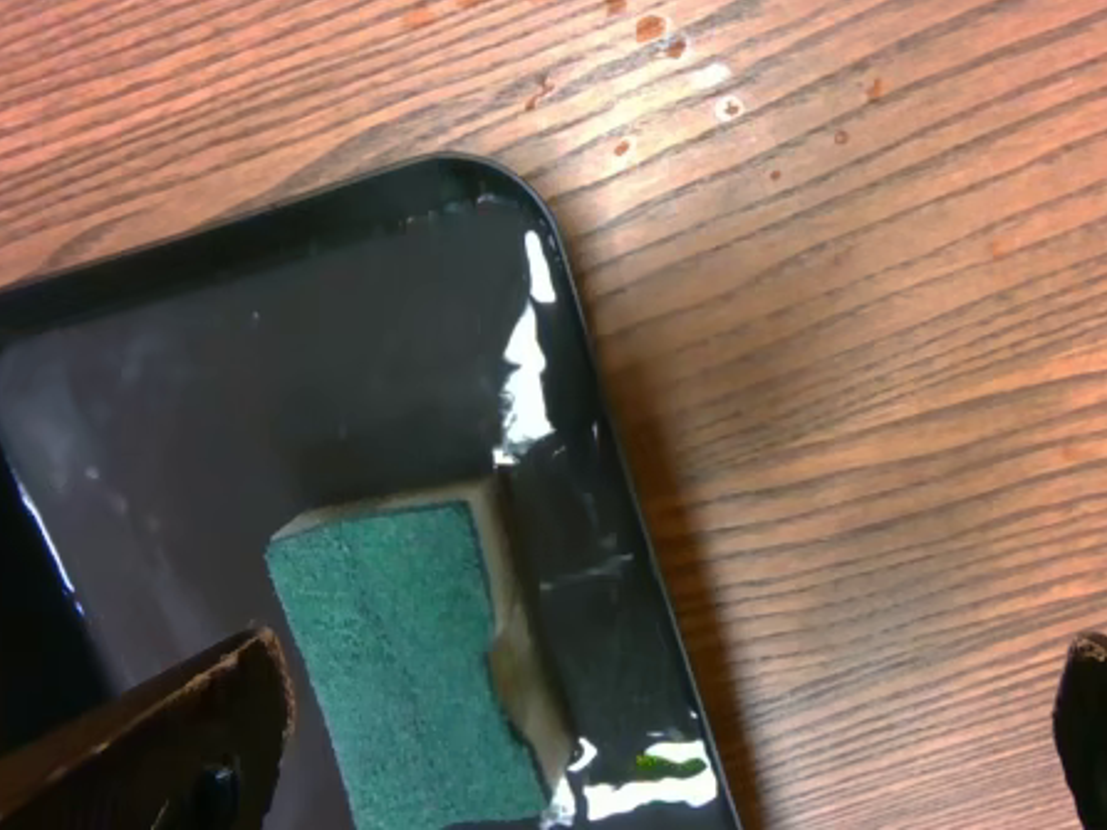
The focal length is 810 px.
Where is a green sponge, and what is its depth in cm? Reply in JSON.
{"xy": [375, 566], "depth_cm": 20.3}
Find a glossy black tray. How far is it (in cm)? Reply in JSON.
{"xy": [325, 355], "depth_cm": 22.2}
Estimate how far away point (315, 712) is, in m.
0.242
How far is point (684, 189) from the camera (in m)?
0.216
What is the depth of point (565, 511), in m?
0.229
